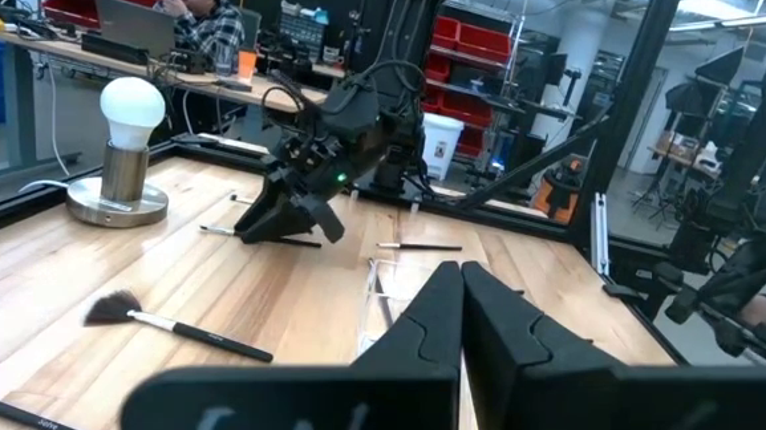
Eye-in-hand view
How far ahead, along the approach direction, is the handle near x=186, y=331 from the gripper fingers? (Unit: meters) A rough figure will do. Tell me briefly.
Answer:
Looks like 0.19 meters.
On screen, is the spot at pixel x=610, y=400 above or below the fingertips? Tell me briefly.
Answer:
The spot at pixel x=610, y=400 appears below the fingertips in the frame.
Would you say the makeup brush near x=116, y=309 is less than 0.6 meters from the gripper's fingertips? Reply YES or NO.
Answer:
YES
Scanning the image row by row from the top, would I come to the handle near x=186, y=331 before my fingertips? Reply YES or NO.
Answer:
NO.
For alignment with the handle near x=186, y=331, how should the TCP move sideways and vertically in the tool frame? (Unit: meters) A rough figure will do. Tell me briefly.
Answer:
About 0.20 meters left and 0.15 meters down.
